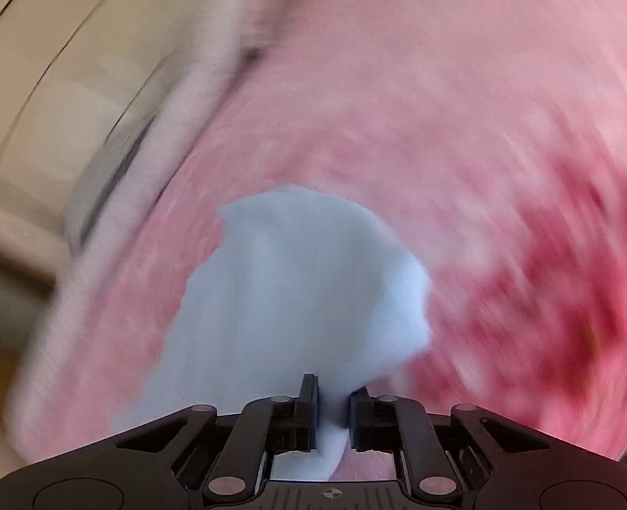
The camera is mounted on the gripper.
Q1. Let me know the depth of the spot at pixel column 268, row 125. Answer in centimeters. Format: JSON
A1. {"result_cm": 55.3}

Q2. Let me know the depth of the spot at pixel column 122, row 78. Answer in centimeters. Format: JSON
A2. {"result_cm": 174.5}

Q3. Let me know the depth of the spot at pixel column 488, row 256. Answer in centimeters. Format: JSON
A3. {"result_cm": 18.0}

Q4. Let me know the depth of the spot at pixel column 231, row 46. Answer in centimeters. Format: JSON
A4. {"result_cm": 71.0}

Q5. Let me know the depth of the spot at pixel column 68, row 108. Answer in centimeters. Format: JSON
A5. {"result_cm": 165.0}

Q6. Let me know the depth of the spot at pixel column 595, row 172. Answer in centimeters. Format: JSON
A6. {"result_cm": 15.1}

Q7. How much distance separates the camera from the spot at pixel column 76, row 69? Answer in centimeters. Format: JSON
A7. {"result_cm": 158.4}

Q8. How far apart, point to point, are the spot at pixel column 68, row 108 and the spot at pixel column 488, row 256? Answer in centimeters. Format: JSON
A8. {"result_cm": 231.6}

